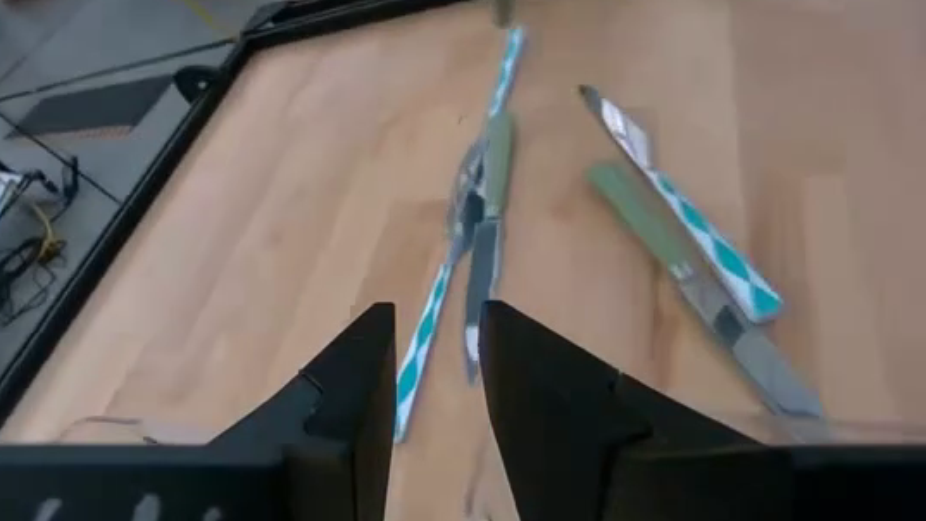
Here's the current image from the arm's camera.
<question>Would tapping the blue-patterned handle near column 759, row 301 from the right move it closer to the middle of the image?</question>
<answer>yes</answer>
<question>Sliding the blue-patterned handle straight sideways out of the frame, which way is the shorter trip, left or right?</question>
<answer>right</answer>
